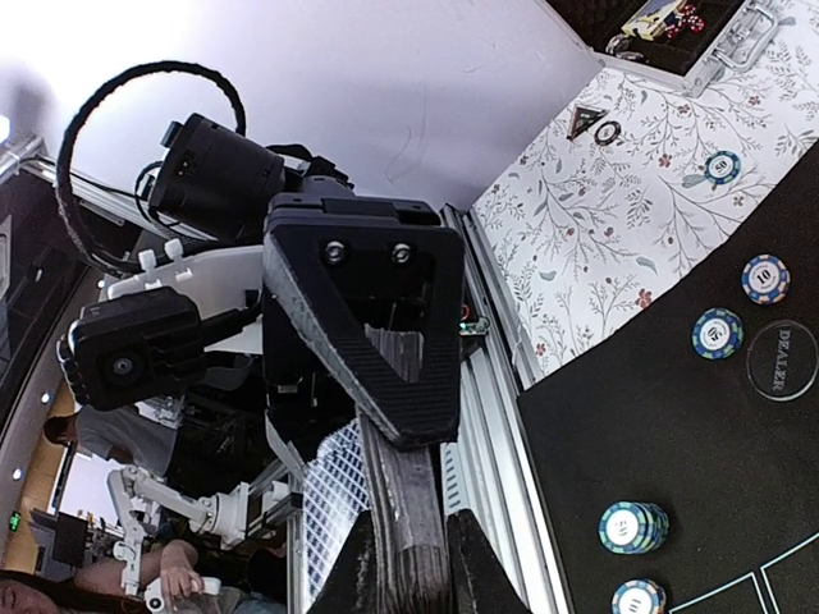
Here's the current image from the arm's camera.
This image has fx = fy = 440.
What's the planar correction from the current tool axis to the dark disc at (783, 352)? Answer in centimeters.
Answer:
27.4 cm to the right / 4.6 cm down.
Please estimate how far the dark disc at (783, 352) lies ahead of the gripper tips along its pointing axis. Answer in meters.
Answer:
0.139 m.
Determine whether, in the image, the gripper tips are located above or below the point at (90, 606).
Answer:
Above.
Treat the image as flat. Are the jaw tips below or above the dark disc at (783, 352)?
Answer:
Below.
